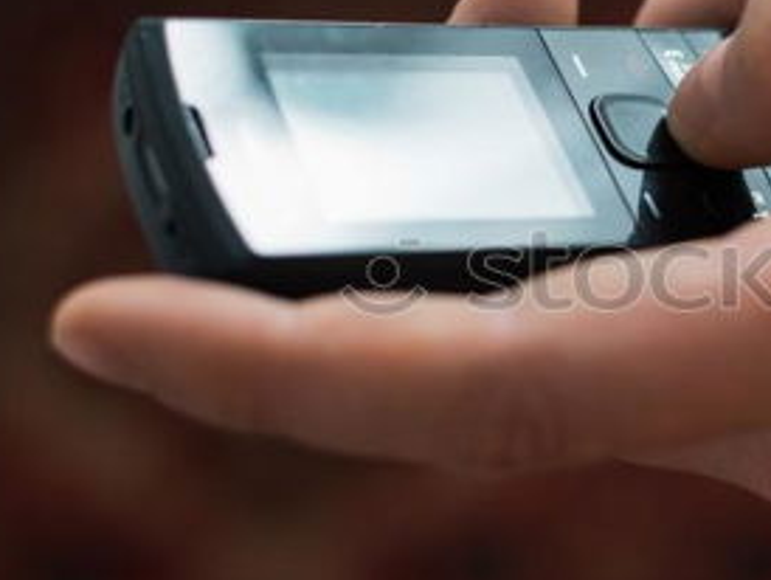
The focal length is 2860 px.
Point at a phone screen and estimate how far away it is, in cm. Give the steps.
Pixel: (423, 139)
Edge pixels: (274, 99), (578, 178)
Size in pixels = sqrt((578 - 274)^2 + (178 - 99)^2) = 314 px
Real size ≈ 3.7 cm
Distance from the camera = focal length * real size / size in pixels = 2860 * 3.7 / 314 = 33.7 cm
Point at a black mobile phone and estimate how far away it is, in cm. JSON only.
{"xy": [426, 153], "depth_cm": 33.2}
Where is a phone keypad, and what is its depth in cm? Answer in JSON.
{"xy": [659, 80], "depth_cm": 36.2}
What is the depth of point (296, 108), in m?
0.33
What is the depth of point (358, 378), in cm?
26.0
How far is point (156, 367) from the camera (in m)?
0.27
